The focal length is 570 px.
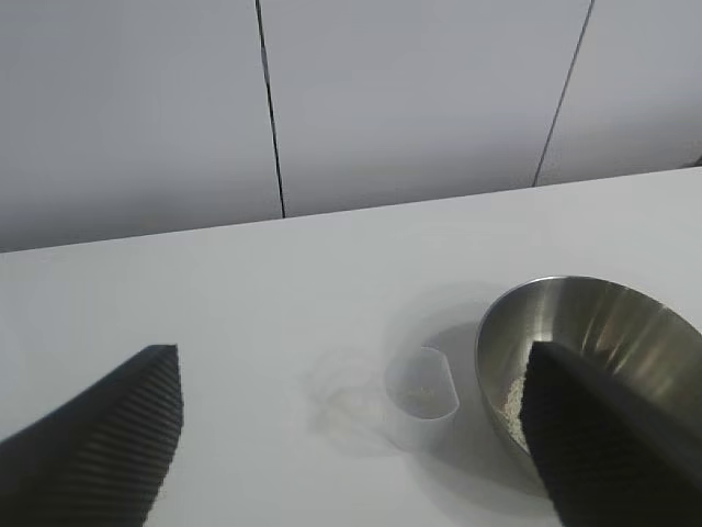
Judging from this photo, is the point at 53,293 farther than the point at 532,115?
No

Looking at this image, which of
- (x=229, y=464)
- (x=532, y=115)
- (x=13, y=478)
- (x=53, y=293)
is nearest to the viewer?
(x=13, y=478)

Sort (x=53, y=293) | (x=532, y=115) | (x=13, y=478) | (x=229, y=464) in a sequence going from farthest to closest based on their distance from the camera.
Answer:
1. (x=532, y=115)
2. (x=53, y=293)
3. (x=229, y=464)
4. (x=13, y=478)

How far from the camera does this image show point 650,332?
1.726ft

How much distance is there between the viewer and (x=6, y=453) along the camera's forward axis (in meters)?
0.078

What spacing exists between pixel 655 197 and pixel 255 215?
0.558 metres

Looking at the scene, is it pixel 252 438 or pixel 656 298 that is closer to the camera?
pixel 252 438

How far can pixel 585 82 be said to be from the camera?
0.786m

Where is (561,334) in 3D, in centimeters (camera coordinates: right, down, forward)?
(20.1, 8.5, 56.5)

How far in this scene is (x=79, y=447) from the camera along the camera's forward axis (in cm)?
8.2

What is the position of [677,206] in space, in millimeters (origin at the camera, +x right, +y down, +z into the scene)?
(428, -56, 766)

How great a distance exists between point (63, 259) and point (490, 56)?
578mm

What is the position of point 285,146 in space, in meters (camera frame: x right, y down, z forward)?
(-0.096, -0.135, 0.751)

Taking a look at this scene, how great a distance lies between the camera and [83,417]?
88 mm

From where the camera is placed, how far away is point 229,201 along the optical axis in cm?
79.5

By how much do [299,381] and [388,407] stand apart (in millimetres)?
107

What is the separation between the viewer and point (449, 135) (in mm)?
802

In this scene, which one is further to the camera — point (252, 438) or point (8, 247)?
point (8, 247)

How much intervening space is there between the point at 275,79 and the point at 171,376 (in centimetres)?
60.8

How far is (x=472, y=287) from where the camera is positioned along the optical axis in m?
0.660

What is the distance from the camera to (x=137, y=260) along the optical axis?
671 mm

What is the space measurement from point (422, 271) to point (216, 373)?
0.857ft

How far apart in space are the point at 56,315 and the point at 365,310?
0.334 m
